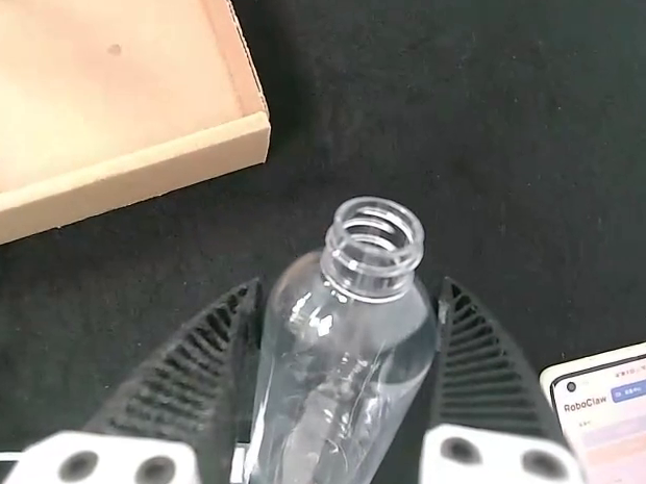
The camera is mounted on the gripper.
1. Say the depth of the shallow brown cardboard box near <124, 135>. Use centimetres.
22.7 cm.
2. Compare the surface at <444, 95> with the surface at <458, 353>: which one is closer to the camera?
The surface at <458, 353>.
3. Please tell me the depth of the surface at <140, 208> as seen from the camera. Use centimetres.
22.6 cm.
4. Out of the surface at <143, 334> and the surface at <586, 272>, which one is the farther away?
The surface at <586, 272>.
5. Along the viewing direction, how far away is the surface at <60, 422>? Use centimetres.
21.1 cm.
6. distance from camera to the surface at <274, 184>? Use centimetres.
23.5 cm.
